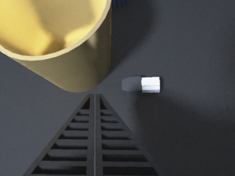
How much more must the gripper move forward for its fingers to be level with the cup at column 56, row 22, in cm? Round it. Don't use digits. ten centimetres
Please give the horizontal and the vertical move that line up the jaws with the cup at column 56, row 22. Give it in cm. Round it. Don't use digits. four centimetres left and three centimetres up
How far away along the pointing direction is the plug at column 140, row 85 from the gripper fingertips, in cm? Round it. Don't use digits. six centimetres
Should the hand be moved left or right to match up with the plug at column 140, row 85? right
